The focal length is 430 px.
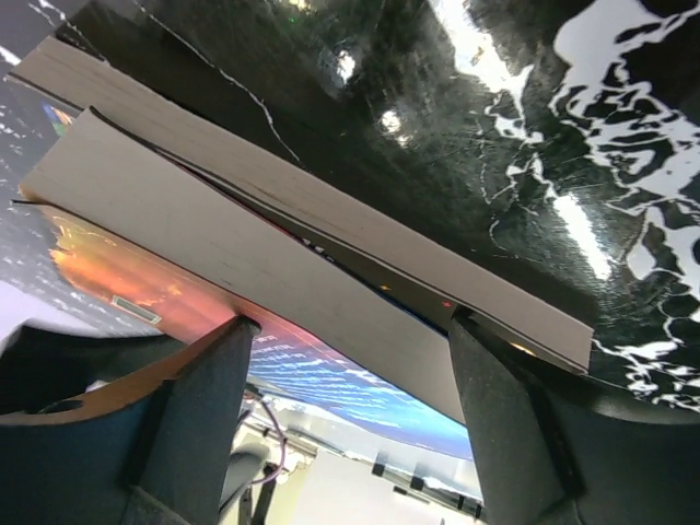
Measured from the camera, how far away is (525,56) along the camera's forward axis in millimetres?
78

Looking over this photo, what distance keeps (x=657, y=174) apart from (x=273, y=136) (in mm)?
96

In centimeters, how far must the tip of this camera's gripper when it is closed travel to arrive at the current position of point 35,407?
18.8

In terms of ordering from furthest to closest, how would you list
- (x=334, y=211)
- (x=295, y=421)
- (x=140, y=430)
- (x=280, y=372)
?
(x=295, y=421), (x=280, y=372), (x=334, y=211), (x=140, y=430)

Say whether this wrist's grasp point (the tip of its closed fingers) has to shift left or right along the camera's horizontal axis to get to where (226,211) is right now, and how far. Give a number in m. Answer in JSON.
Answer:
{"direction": "left", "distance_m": 0.035}

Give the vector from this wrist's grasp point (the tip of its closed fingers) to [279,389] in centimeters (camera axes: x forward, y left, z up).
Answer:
(10.2, 4.2, -5.3)

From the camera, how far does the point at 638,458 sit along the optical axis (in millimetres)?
51

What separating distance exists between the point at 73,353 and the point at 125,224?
0.172 metres

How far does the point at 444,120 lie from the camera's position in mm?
98

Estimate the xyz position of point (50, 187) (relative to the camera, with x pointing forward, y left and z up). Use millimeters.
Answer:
(108, 77, 20)

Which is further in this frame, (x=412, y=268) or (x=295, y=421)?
(x=295, y=421)

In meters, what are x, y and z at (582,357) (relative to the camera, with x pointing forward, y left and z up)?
(0.146, -0.078, -0.031)

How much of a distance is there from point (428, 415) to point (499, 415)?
61 millimetres

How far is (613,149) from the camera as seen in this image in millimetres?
88

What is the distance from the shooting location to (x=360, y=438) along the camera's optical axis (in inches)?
25.70

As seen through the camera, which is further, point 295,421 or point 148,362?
point 295,421

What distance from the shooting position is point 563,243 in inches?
4.65

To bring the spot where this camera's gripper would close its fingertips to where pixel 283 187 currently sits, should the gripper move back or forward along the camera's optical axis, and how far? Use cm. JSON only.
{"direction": "back", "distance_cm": 1.9}

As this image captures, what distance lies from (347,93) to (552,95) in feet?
0.148

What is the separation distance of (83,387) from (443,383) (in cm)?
21.9

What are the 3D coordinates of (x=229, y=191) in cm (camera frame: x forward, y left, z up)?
(12.6, 3.7, 2.2)

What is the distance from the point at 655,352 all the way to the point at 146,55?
0.187 m

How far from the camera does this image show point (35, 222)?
1.006 feet

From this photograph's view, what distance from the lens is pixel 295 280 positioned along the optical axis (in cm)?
12.7

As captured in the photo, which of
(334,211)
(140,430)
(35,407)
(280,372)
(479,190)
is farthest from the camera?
(35,407)

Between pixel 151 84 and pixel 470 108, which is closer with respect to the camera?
pixel 470 108

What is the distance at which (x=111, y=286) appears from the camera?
0.164m
